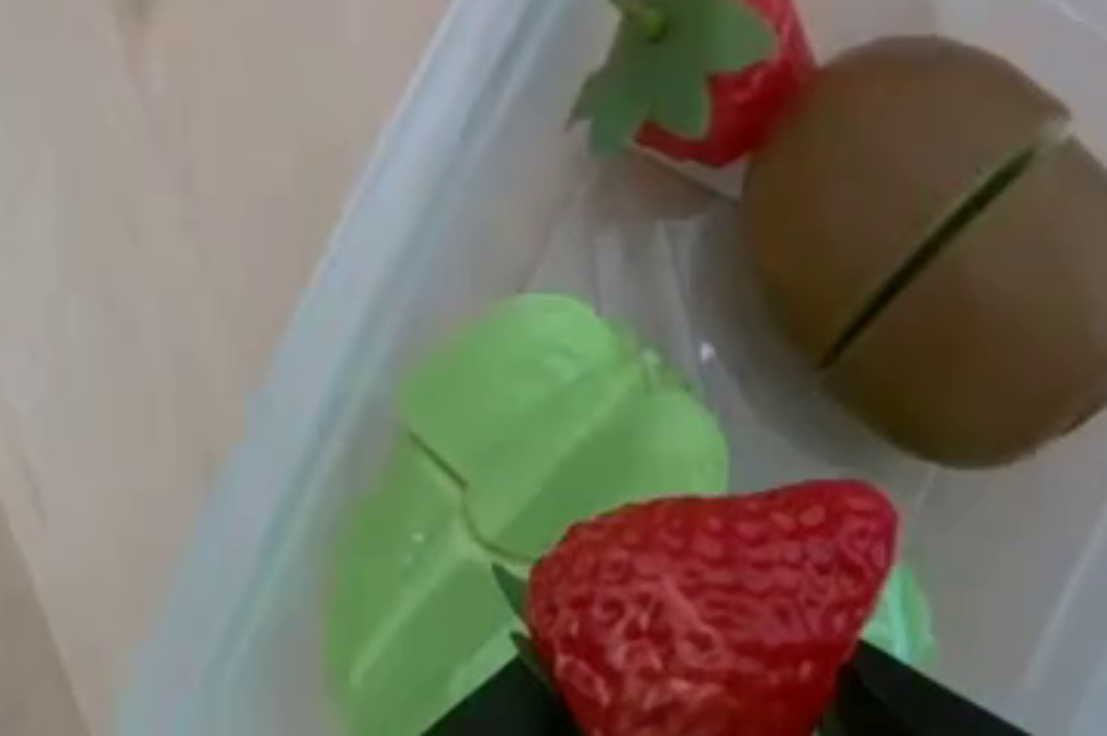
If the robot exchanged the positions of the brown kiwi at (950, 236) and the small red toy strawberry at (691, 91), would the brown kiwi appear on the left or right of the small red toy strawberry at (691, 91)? left
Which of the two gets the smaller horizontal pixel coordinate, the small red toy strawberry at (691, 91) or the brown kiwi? the small red toy strawberry
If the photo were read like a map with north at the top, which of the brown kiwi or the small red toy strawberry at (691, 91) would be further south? the brown kiwi
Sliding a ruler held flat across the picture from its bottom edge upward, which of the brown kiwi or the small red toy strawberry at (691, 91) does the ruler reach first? the brown kiwi
